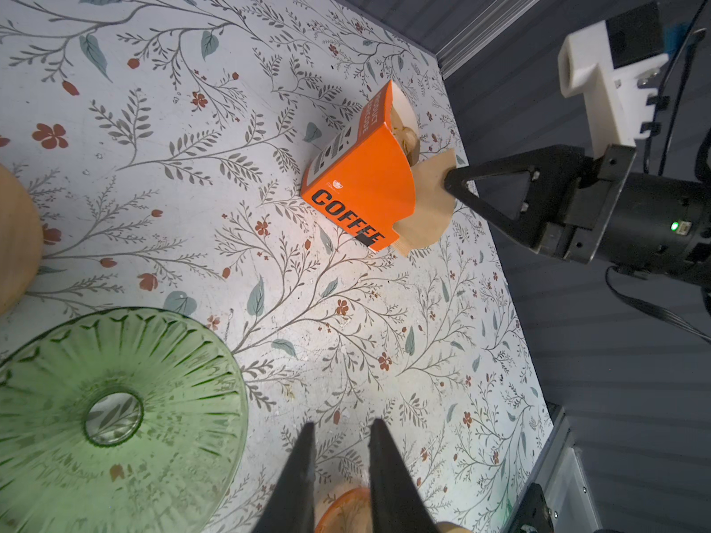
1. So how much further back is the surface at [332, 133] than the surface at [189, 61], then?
around 102 millimetres
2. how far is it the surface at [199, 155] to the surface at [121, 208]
around 73 millimetres
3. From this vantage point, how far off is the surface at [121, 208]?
around 194 millimetres
